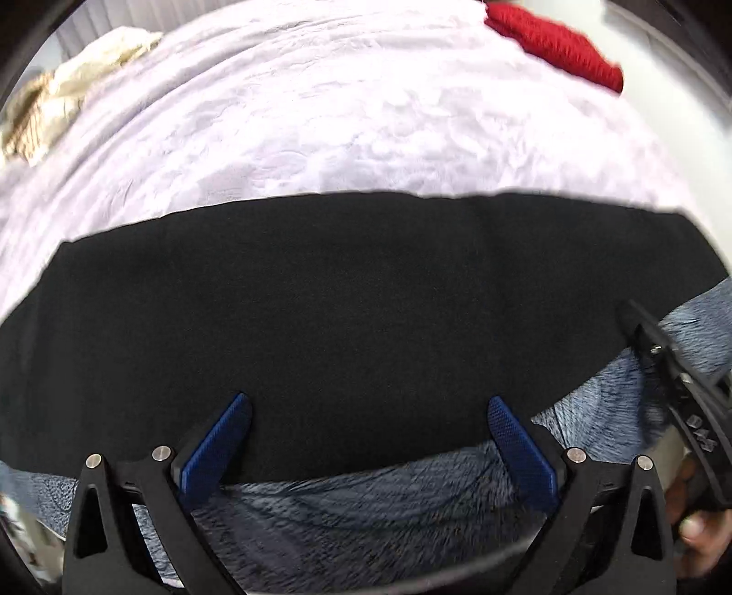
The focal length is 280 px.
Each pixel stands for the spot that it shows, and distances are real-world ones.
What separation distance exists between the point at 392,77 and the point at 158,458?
0.941ft

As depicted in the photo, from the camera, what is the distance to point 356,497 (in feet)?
0.362

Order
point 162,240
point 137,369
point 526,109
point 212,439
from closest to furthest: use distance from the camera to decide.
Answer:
point 212,439
point 137,369
point 162,240
point 526,109

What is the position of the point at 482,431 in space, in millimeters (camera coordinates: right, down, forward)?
(54, 55, 114)

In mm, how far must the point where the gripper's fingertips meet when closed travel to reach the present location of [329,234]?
77

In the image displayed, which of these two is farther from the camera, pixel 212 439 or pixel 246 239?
pixel 246 239

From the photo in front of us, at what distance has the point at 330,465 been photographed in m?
0.111

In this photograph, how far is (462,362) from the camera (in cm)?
12.4

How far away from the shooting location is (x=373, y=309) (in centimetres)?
12.8

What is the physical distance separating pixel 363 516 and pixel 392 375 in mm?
70

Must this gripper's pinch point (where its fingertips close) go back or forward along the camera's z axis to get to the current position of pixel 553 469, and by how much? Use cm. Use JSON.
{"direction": "back", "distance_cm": 6.9}

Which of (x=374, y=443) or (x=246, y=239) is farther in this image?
(x=246, y=239)

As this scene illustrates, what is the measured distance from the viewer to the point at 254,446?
4.29 inches

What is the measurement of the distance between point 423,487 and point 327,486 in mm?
45

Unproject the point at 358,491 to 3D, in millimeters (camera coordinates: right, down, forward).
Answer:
(-4, 83, 111)

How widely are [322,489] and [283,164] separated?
0.175 m

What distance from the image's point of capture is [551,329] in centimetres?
13.0

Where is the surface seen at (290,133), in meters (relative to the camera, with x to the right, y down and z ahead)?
(-0.049, -0.116, 0.153)

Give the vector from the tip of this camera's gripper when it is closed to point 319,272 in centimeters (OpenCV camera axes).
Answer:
(-2.2, -5.4, 0.2)

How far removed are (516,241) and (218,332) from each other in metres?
0.166

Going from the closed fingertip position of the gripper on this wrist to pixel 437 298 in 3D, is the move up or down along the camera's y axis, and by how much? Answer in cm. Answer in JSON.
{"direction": "up", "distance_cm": 4.1}

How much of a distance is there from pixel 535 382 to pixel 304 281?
0.417 feet

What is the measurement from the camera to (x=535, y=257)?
0.461ft

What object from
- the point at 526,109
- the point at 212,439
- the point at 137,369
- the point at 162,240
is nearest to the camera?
the point at 212,439

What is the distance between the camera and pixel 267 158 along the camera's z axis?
5.79 inches

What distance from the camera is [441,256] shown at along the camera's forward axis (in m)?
0.138

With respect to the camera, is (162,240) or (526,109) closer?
(162,240)
